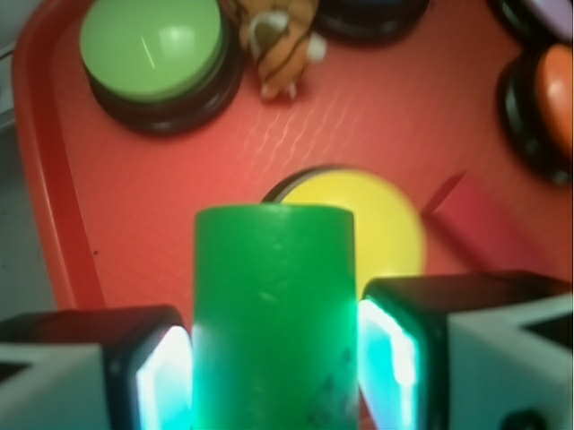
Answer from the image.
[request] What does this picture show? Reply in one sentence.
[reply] It shows a gripper with a green cylinder between its fingers, above a red tray of colourful round buttons and small objects.
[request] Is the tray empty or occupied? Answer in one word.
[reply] Occupied
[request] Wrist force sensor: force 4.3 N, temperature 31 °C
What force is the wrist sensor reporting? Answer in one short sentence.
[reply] The wrist sensor is reporting a force of 4.3 N.
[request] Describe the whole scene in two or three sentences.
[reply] A green cylinder sits between two dark gripper fingers in the foreground. Behind it is a red tray holding round buttons with black bases, in colours such as light green, yellow and orange. A small orange striped toy animal and a red block are also in the tray.
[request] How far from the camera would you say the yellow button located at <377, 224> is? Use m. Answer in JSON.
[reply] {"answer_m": 0.132}
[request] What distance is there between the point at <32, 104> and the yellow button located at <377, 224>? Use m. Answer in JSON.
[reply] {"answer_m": 0.200}
